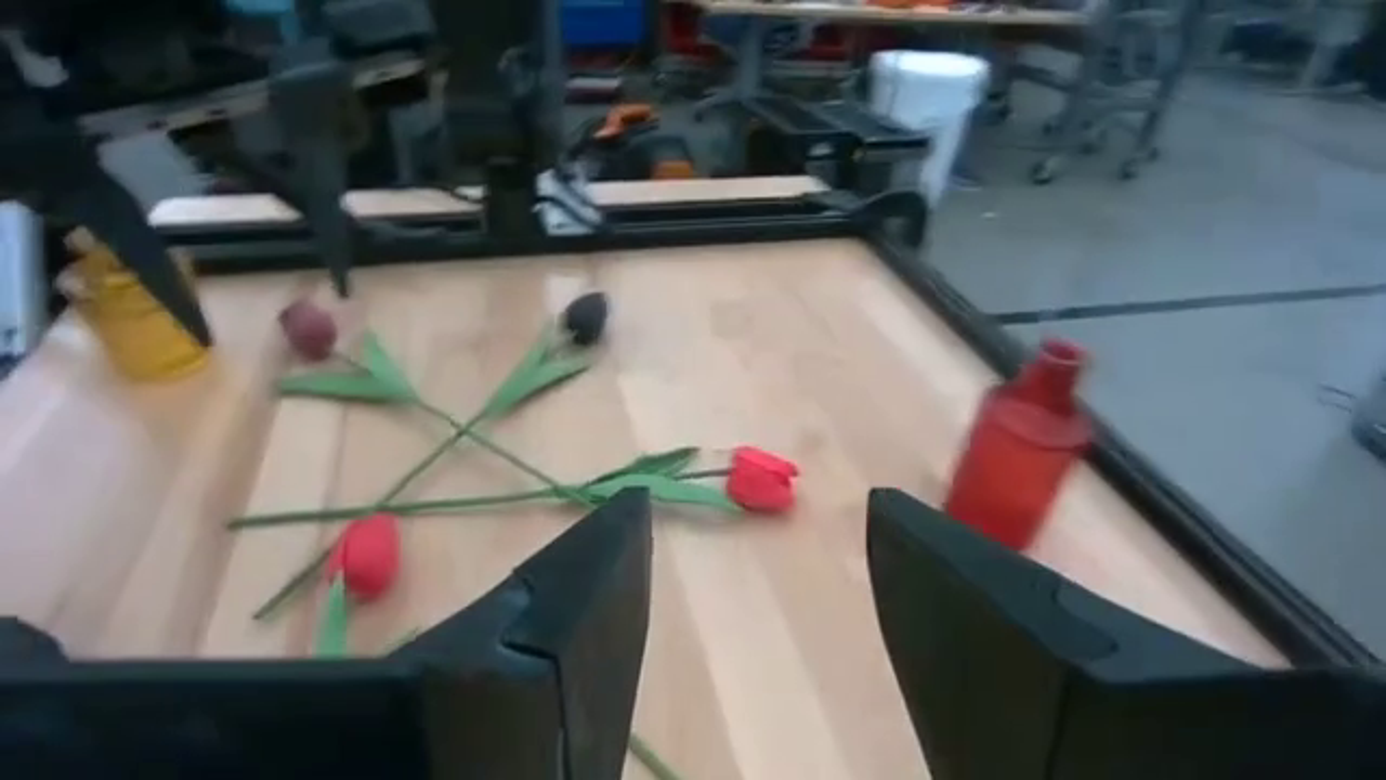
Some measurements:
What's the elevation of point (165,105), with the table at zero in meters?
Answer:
Its height is 0.237 meters.
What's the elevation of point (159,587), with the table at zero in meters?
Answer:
Its height is 0.000 meters.
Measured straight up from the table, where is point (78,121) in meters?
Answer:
Its height is 0.235 meters.
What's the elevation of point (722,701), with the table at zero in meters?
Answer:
It's 0.000 meters up.
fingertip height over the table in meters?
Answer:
The drop is 0.234 meters.
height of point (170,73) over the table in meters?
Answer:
Its height is 0.247 meters.
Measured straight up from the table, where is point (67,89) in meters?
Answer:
Its height is 0.243 meters.
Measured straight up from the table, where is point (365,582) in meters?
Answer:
It's 0.020 meters up.
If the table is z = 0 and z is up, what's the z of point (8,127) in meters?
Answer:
It's 0.236 meters up.
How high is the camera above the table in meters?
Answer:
The camera is at 0.314 meters.
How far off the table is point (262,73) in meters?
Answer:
Its height is 0.245 meters.
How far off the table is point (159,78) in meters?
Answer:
It's 0.246 meters up.
